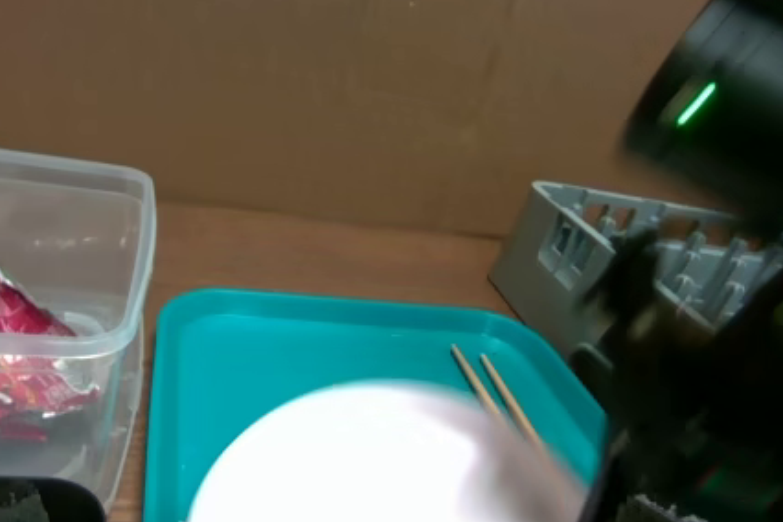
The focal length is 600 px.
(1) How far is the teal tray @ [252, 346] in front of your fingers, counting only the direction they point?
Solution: Roughly 286 millimetres ahead of the tips.
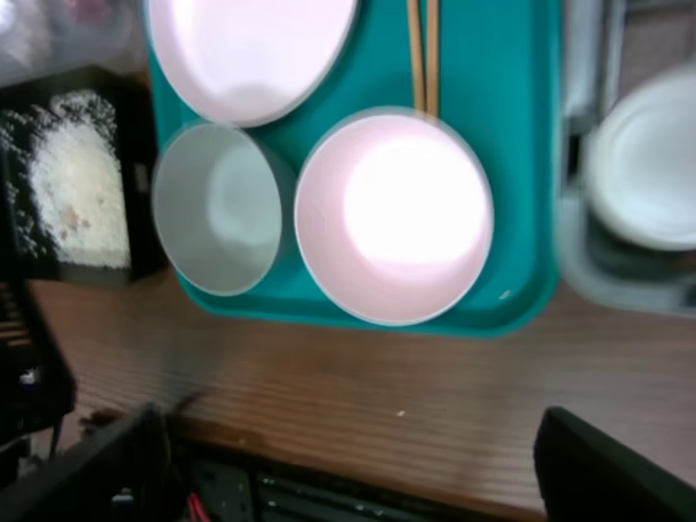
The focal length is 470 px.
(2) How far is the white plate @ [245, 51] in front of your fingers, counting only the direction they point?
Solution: Roughly 306 millimetres ahead of the tips.
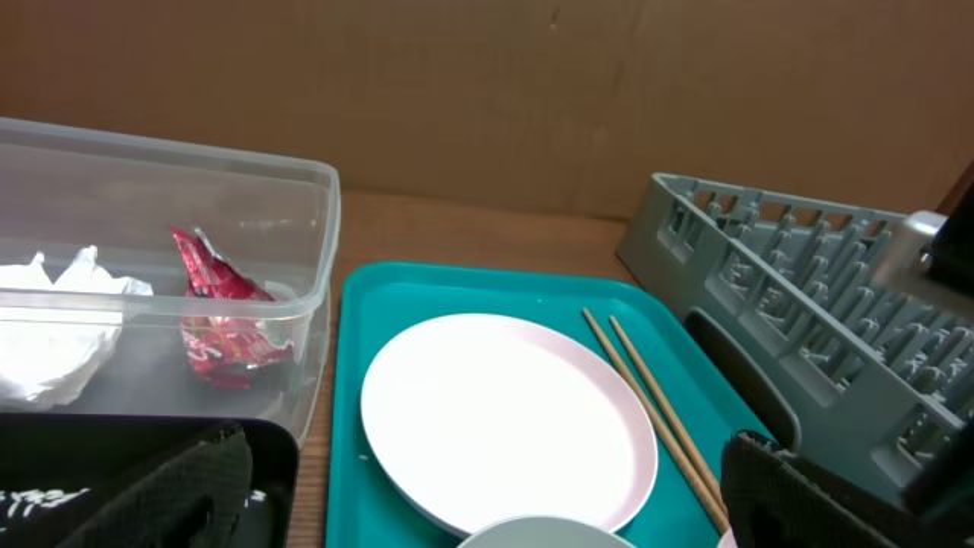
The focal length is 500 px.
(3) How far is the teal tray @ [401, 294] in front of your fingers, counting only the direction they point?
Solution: Roughly 303 millimetres ahead of the tips.
